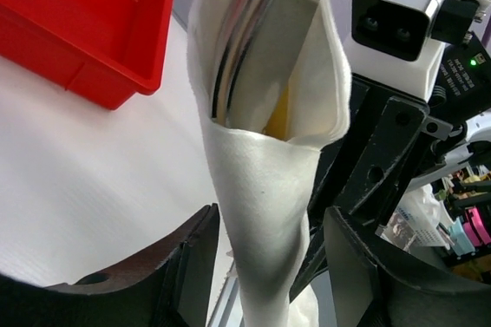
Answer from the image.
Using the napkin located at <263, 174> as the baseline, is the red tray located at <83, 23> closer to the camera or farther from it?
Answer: farther
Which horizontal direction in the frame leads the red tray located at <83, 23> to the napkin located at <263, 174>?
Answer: right
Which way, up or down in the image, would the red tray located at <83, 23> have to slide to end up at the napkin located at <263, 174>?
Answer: down
